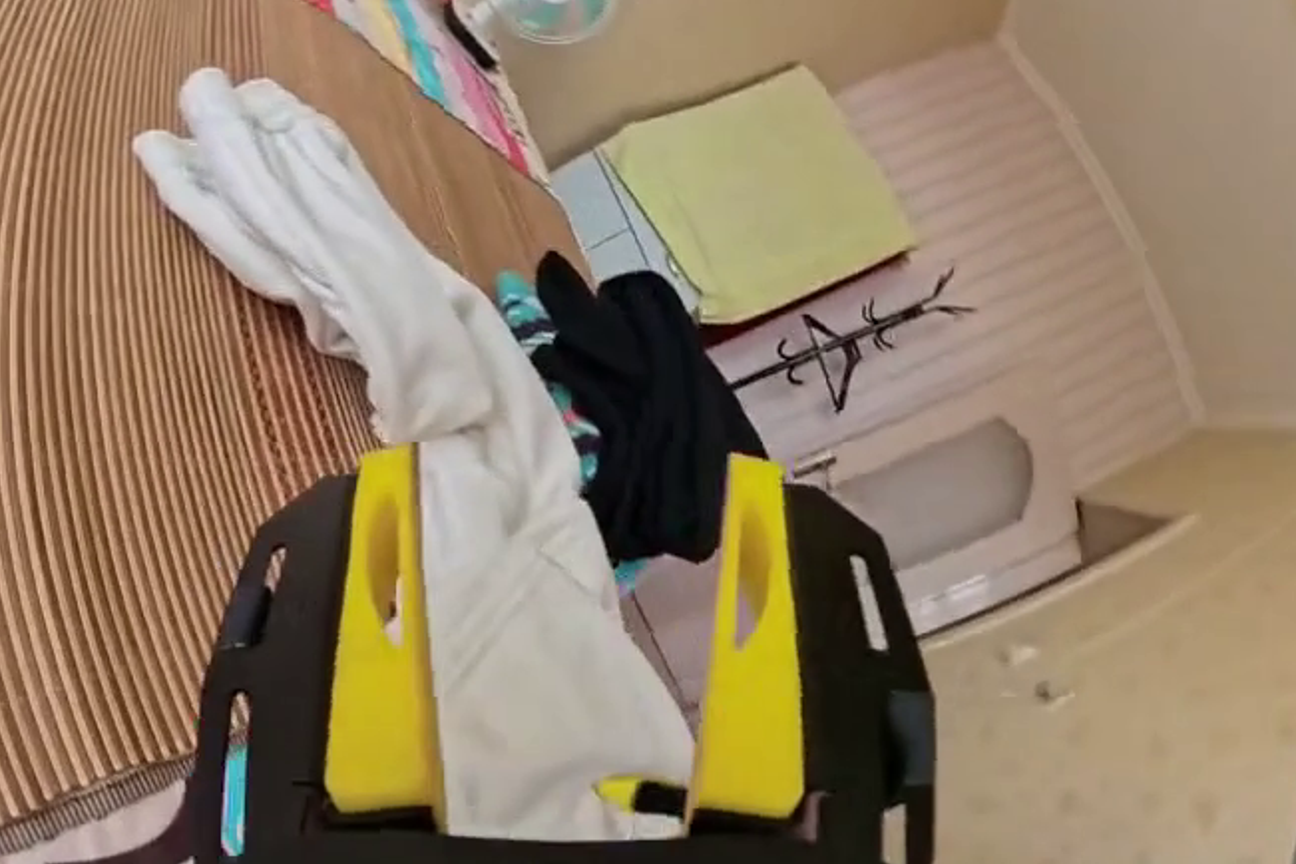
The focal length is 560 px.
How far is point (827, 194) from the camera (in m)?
2.026
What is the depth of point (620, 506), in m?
0.741
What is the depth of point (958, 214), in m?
2.066
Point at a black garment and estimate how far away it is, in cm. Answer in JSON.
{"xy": [634, 365], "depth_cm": 74.8}
